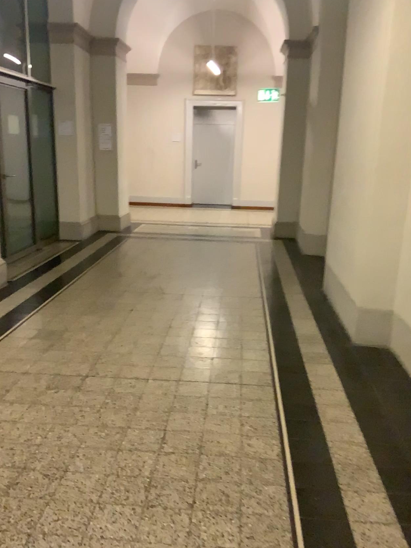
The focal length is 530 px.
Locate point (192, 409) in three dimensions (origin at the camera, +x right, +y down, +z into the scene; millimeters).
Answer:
(-72, 772, 2972)

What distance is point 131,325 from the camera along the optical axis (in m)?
4.28

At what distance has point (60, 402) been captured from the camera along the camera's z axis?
301cm

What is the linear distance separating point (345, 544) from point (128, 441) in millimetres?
1140

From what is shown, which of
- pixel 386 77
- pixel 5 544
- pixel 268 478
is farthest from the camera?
pixel 386 77

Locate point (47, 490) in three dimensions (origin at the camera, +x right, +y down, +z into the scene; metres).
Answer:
(-0.68, 0.93, 2.24)

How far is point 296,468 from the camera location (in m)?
2.45

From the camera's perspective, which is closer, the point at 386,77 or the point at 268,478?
the point at 268,478

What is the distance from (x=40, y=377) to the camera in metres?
3.32

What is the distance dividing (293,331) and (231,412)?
1.47m

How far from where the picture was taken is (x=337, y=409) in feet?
9.88

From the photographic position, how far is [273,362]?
12.0 feet

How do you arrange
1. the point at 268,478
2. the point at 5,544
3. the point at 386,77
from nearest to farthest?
the point at 5,544, the point at 268,478, the point at 386,77

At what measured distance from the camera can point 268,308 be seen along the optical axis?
4.81m

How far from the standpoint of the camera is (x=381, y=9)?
362cm

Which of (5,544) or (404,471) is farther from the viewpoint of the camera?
(404,471)

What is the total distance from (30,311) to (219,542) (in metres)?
3.10

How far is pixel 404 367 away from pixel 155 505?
2124 mm

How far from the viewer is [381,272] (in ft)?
12.6

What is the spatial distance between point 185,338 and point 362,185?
5.78 ft

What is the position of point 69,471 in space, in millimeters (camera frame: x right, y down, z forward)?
(-618, 899, 2377)

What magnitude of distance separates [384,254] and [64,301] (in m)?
2.83
